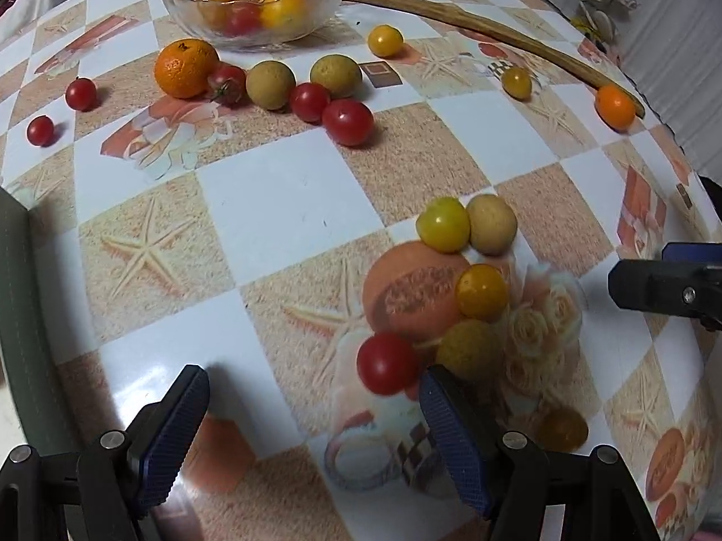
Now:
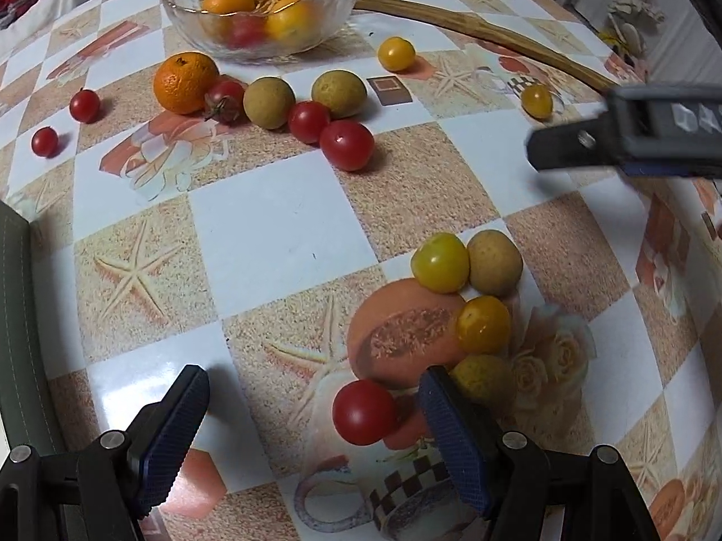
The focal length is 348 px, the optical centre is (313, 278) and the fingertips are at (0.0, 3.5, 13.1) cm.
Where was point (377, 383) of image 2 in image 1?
[395, 336]
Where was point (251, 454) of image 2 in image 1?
[277, 418]
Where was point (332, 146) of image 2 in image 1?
[334, 122]
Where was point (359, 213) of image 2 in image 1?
[363, 184]
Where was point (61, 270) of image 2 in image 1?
[66, 254]
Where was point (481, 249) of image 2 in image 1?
[479, 210]
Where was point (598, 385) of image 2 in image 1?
[593, 336]
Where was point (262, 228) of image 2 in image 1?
[273, 200]
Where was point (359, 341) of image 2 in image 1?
[373, 300]
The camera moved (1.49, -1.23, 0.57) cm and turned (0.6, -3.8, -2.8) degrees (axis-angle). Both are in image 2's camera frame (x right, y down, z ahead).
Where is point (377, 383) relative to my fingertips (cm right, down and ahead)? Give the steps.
Same point in image 1: (395, 336)
Lens distortion: small
Corrected for the turn = (395, 336) rotated by (-0.6, 3.8, 2.8) degrees = (417, 345)
Shift in x = 417 - 377 = 40 px
Pixels from centre = 417 - 313 = 104 px
Depth = (focal length * move right - pixels from centre * move ahead) / shift = (348 * 1.49 - 104 * 0.57) / 40 = (518.52 - 59.28) / 40 = 459.24 / 40 = 11.5 cm
Right of the camera ≈ 2.2 cm
Down from the camera ≈ 3.6 cm
Offset = (right, down, depth) - fingertips = (2.2, 3.6, 11.5) - (0.0, 3.5, 13.1) = (2.2, 0.1, -1.6) cm
If I closed now, would that point be between the fingertips? maybe
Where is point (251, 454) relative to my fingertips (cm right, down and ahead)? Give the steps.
Same point in image 1: (277, 418)
Lens distortion: too large to triangulate
Depth ≈ 11.3 cm
Right of the camera ≈ -2.3 cm
Down from the camera ≈ 6.4 cm
Offset = (right, down, depth) - fingertips = (-2.3, 6.4, 11.3) - (0.0, 3.5, 13.1) = (-2.3, 2.9, -1.8) cm
If I closed now, would that point be between the fingertips? no
